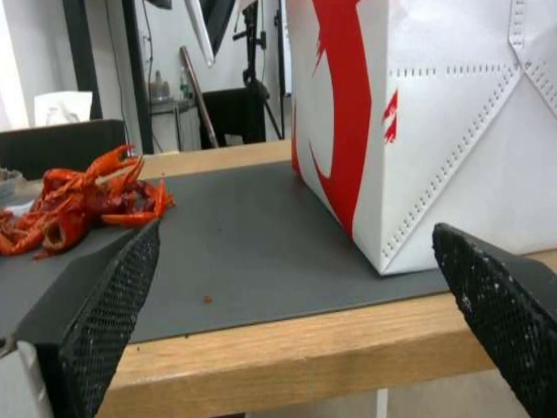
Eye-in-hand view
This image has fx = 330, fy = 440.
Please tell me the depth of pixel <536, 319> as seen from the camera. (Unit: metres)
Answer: Depth: 0.077 metres.
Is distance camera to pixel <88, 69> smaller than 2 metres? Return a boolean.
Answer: True
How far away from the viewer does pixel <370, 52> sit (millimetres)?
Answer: The depth is 201 millimetres.
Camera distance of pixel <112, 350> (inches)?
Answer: Somewhere near 3.4 inches.
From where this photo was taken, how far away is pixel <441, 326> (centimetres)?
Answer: About 17.6 centimetres.
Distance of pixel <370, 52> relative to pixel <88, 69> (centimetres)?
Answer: Just about 88.5 centimetres.
